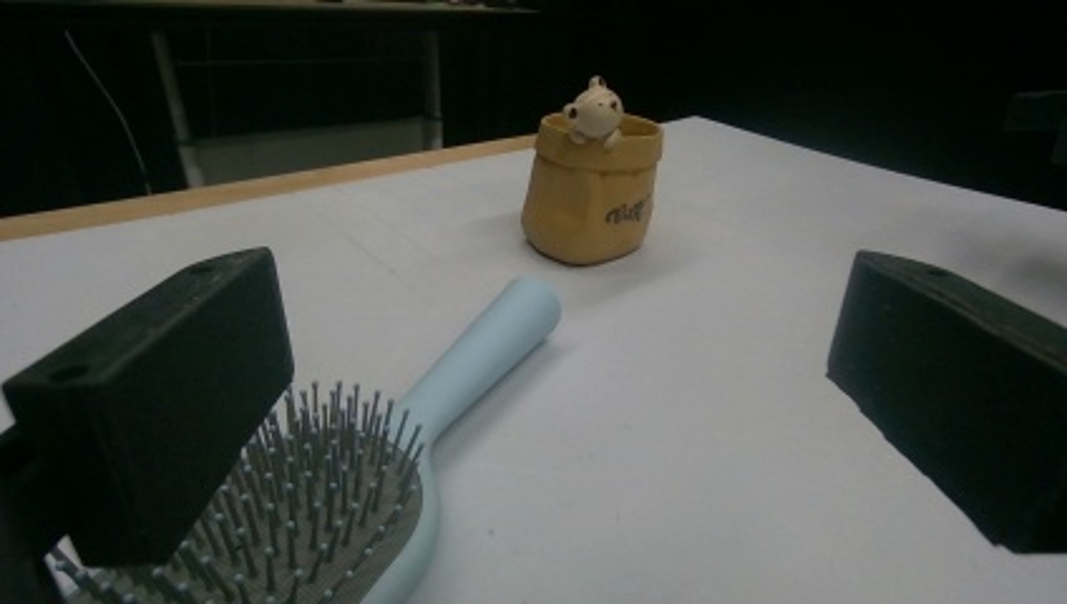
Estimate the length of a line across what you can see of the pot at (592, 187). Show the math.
Actual span ≈ 7.3 cm
Edge pixels: (577, 266), (599, 142)
Span in pixels = √((599 - 577)² + (266 - 142)²) = 126 px
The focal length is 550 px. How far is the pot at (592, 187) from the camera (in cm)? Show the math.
Depth = focal length · actual span / span in pixels = 550 · 7.3 / 126 = 31.9 cm
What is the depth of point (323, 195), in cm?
41.1
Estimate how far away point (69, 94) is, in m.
1.268
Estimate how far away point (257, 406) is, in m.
0.079
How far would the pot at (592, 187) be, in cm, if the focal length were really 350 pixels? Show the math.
Depth = focal length · actual span / span in pixels = 350 · 7.3 / 126 = 20.3 cm
